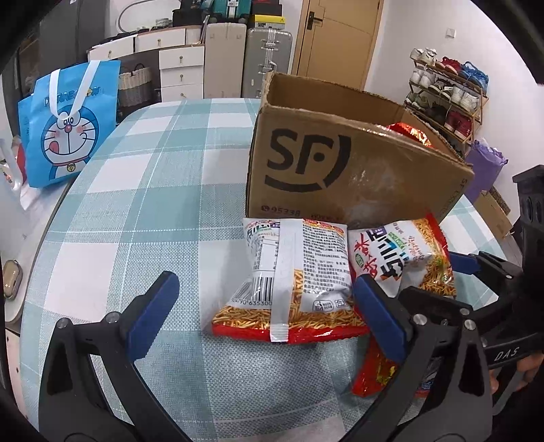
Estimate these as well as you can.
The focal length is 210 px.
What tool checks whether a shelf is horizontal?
A spirit level

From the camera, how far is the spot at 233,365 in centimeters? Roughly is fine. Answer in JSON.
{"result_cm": 13}

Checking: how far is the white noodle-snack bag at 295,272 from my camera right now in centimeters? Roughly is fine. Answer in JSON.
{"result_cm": 14}

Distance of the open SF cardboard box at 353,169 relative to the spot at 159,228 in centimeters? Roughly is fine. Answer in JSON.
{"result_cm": 21}

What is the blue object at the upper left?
It is a blue bag with a cartoon face on it.

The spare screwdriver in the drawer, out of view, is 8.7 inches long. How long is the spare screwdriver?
8.7 inches

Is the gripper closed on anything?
No, its jaws are open

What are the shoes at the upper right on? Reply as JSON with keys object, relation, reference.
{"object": "shoes", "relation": "on", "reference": "rack"}

